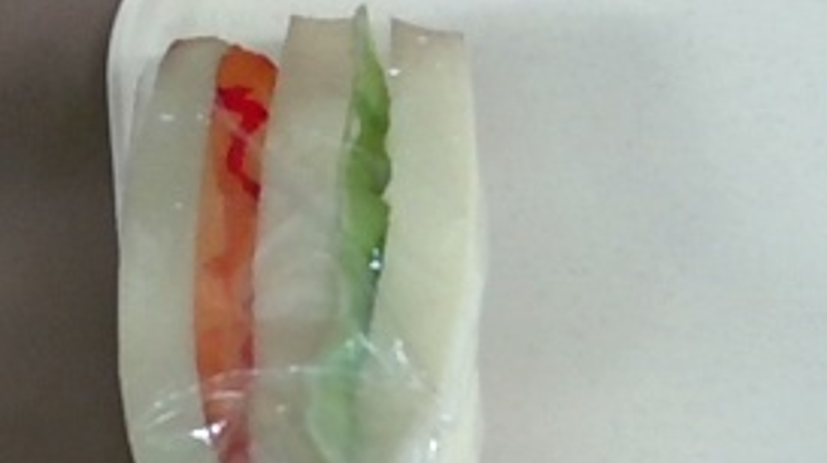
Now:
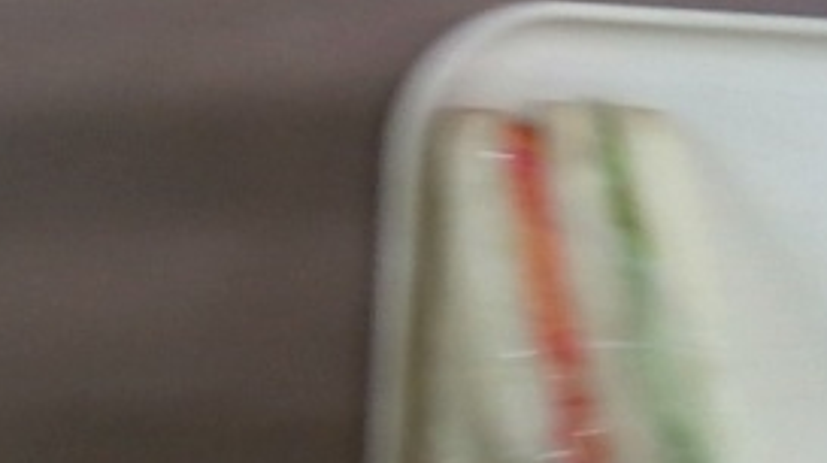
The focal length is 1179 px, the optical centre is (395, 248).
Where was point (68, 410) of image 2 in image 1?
out of view
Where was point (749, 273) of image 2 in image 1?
[537, 188]
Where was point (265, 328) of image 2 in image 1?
out of view
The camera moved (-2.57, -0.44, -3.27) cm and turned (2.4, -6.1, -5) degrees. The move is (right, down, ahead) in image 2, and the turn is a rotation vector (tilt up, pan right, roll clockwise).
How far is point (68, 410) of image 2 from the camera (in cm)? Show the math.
In image 1: out of view, so can't triangulate
Depth ≈ 29.4 cm
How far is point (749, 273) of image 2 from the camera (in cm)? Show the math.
In image 1: (537, 188)
Lens distortion: small
With the camera's turn undone = (537, 188) rotated by (-2.4, 6.1, 5) degrees = (669, 255)
Shift in x = 669 - 749 = -80 px
Pixels from centre = 669 - 395 = 274 px
Depth = (focal length · move right - pixels from centre · move ahead) / shift = (1179 · (-2.57) - 274 · (-3.27)) / (-80) = (-3030.03 - (-895.98)) / (-80) = -2134.05 / (-80) = 26.7 cm
